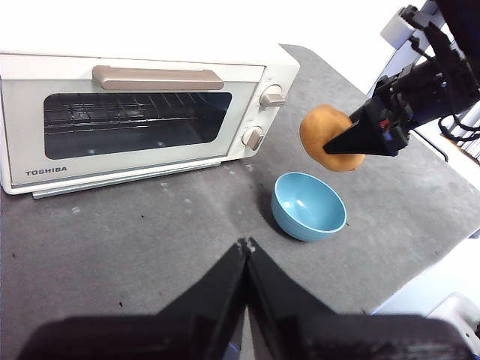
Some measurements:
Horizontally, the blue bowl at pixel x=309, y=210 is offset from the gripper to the right.
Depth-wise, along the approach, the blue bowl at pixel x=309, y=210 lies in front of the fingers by 0.399 m.
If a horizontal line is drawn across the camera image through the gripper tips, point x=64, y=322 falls below it.
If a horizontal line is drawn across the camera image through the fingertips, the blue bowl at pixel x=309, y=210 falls above it.
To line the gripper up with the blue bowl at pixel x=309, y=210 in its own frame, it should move 0.103 m to the right and 0.170 m down.
